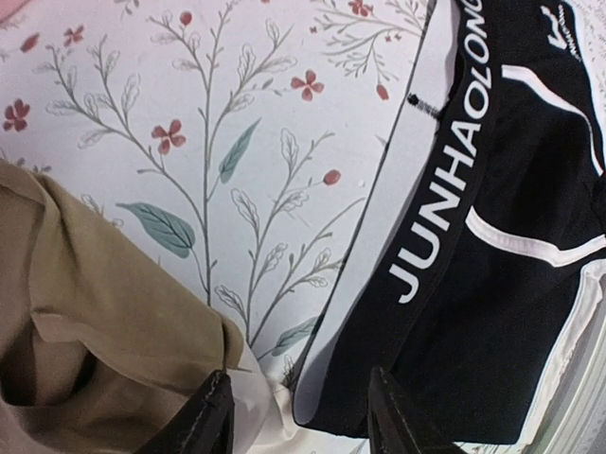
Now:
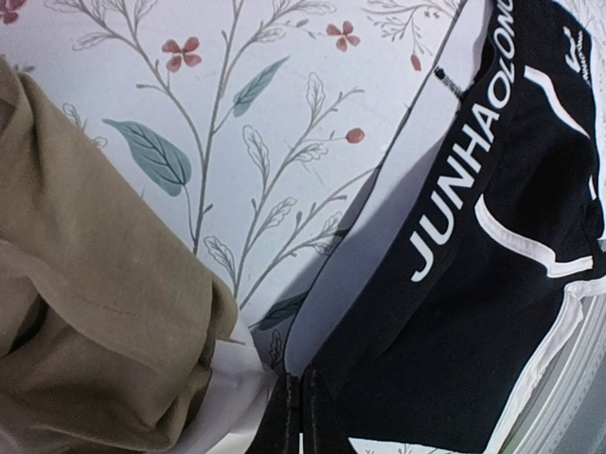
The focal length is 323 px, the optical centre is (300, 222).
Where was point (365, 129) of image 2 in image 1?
[340, 169]
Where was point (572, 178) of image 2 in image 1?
[566, 166]
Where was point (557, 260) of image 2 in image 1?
[562, 249]
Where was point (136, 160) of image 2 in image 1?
[149, 233]
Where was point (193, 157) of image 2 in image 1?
[194, 224]
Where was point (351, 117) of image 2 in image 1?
[326, 161]
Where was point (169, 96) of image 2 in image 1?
[165, 176]
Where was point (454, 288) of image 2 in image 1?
[449, 296]
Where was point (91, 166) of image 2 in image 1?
[113, 247]
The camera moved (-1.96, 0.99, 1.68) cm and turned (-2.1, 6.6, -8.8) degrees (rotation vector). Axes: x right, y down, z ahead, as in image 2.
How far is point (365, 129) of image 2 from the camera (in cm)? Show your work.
Match in image 1: (340, 169)
Lens distortion: small
With the camera's turn undone = (340, 169) rotated by (2.1, -6.6, 8.8) degrees = (311, 161)
Parallax in x = 311 - 365 = -54 px
Pixels from centre = 311 - 300 = 11 px
Depth = (focal length * move right - pixels from centre * move ahead) / parallax = (323 * (-1.96) - 11 * 1.68) / (-54) = (-633.08 - 18.48) / (-54) = -651.56 / (-54) = 12.1 cm
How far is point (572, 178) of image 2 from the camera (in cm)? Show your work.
Match in image 1: (566, 166)
Lens distortion: too large to triangulate
Depth by eye ~ 15.8 cm
